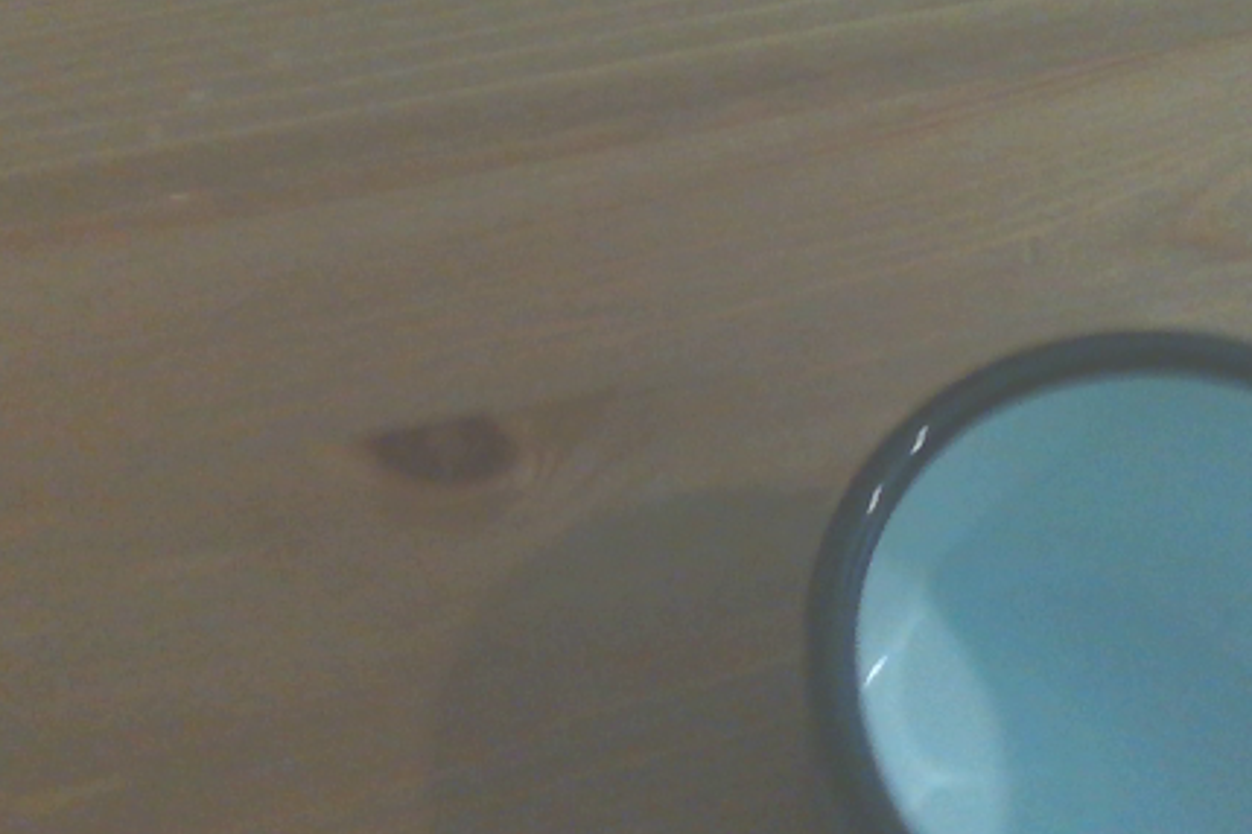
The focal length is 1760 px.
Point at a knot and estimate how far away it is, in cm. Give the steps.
Pixel: (442, 450)
Edge pixels: (385, 467), (510, 442)
Size in the image = sqrt((510 - 385)^2 + (467 - 442)^2) = 127 px
Actual size: about 2.1 cm
Distance = focal length * actual size / size in the image = 1760 * 2.1 / 127 = 29.1 cm
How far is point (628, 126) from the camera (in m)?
0.32
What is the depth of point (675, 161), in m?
0.32
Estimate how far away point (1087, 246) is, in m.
0.31
